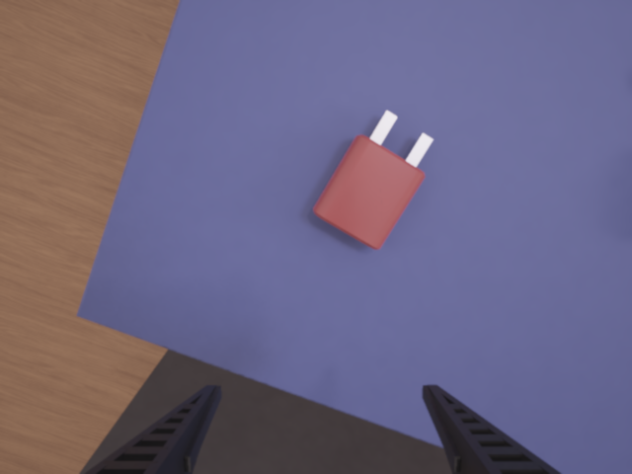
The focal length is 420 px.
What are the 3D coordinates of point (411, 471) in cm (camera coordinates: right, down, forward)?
(15.6, 38.4, 68.5)

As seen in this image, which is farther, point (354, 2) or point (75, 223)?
point (75, 223)

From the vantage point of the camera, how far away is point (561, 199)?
0.773 ft

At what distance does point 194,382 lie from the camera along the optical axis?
680 mm

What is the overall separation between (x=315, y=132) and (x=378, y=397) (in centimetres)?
16.2

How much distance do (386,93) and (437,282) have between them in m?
0.110

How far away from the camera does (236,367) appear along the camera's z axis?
25.0 centimetres

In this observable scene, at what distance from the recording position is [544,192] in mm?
235

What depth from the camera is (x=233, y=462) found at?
551 millimetres

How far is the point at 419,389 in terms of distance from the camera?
25.5 centimetres

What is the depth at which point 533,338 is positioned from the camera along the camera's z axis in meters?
0.251

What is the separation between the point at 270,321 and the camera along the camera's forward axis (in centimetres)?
24.5

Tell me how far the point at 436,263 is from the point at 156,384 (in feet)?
1.796

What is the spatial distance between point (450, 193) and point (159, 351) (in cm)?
81.8

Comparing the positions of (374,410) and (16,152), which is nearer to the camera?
(374,410)

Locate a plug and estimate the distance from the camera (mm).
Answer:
(371, 186), 211 mm

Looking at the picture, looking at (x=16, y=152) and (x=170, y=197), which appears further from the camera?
(x=16, y=152)

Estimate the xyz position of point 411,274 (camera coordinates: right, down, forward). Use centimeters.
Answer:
(5.5, 2.1, 24.2)
